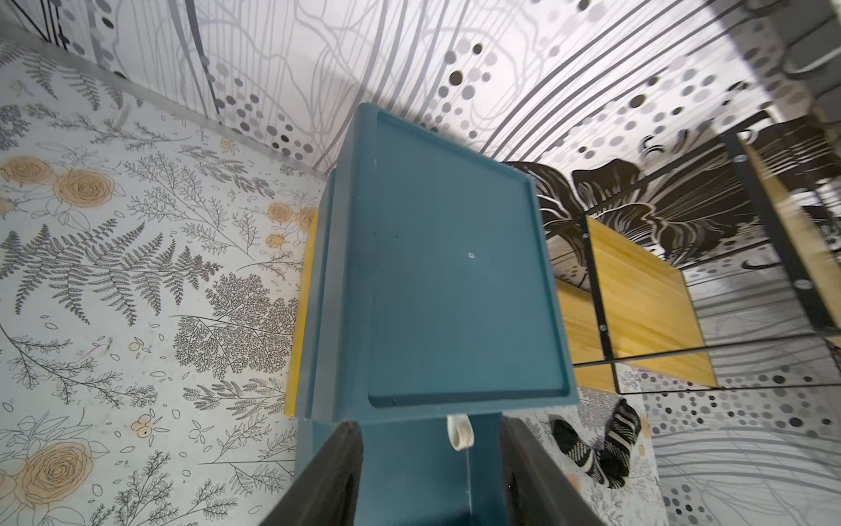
What left-right shift would put the TCP in line with the drawer at (455, 273)? Use centimeters. Return JSON. Use signs: + is right.
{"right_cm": 2.2}
Along the gripper's pointing direction, would the drawer at (455, 273) lie beyond a 27 cm advance? Return JSON.
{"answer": false}
